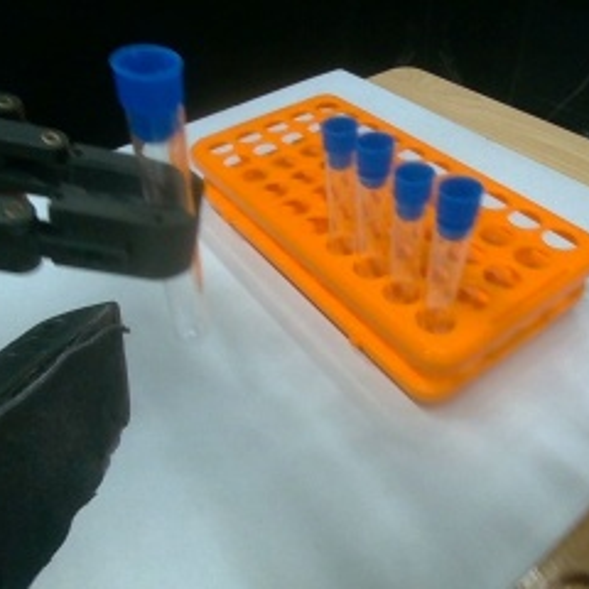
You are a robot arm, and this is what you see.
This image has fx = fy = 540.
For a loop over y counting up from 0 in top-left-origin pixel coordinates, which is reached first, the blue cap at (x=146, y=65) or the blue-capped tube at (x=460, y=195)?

the blue cap

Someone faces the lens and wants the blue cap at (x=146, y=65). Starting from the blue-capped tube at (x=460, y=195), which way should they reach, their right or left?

right

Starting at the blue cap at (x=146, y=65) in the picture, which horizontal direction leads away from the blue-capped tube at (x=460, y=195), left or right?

left

